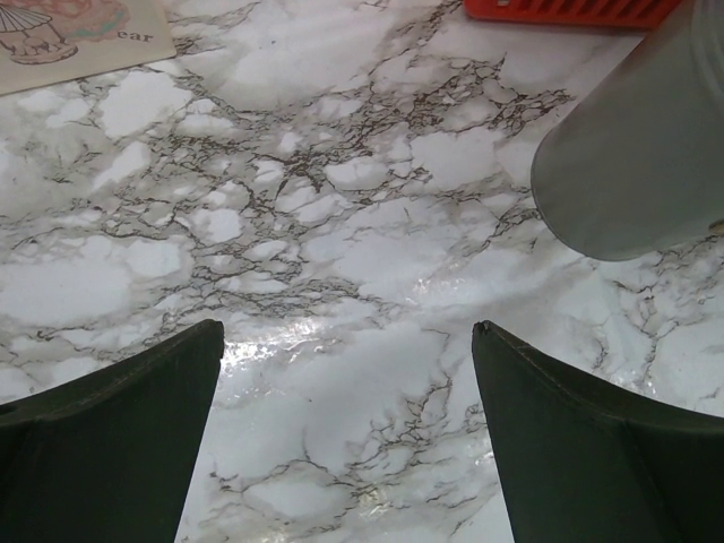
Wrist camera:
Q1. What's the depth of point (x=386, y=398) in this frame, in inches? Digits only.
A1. 10

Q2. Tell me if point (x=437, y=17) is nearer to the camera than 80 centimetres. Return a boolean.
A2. True

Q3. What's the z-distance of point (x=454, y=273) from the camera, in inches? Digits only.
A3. 11

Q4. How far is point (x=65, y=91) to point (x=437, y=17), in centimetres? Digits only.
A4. 25

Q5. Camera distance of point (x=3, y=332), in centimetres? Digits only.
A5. 25

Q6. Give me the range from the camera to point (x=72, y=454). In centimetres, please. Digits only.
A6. 7

